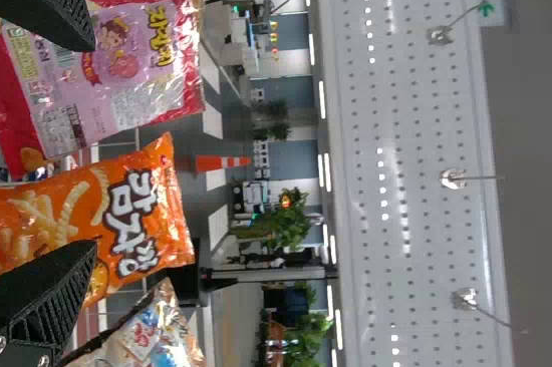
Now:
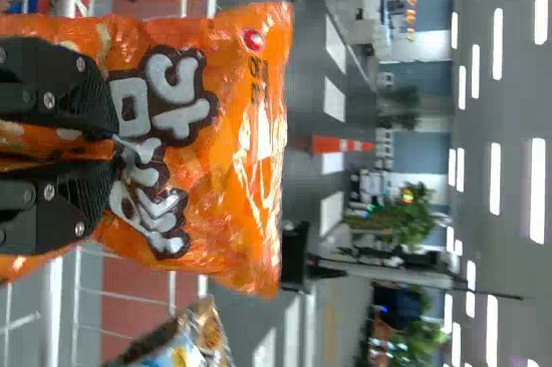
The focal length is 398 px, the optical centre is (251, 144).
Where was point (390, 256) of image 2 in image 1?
[274, 258]
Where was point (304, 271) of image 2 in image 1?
[199, 285]
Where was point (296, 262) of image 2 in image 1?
[191, 276]
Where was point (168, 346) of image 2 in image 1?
[152, 305]
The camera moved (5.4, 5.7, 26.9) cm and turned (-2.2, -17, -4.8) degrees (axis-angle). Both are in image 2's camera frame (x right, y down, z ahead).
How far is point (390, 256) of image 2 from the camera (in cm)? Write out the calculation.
Same point in image 1: (274, 258)
Lens distortion: small
Corrected for the turn = (274, 258) rotated by (2.2, 17, 4.8) degrees = (387, 255)
Parallax in x = 387 - 390 = -3 px, too small to triangulate
Estimated depth ~ 352.0 cm
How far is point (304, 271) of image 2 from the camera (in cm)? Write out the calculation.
Same point in image 1: (199, 285)
Lens distortion: small
Corrected for the turn = (199, 285) rotated by (2.2, 17, 4.8) degrees = (307, 268)
Parallax in x = 307 - 304 = 3 px, too small to triangulate
Estimated depth ~ 316.0 cm
